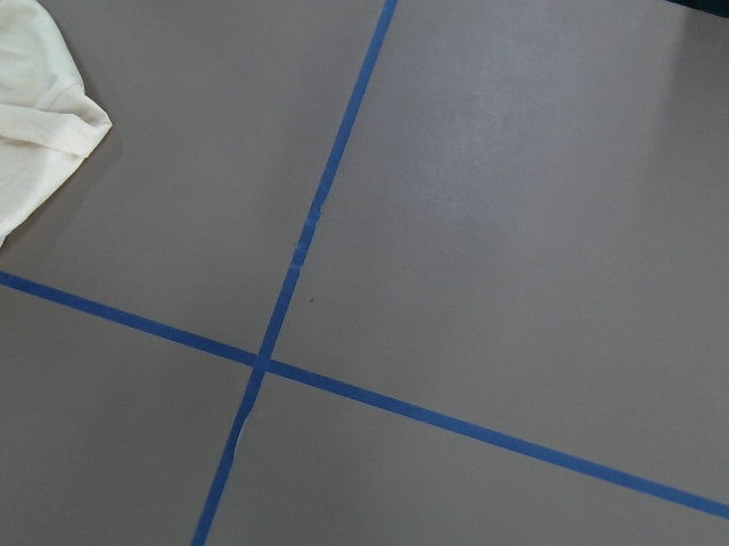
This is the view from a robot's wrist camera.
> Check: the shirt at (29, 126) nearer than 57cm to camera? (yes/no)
yes
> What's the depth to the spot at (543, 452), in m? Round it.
0.39m
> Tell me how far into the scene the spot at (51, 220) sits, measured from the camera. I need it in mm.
419mm
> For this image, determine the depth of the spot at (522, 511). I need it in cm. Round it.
39cm
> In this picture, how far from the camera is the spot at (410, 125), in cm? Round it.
44cm
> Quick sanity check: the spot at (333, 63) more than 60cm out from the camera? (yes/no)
no
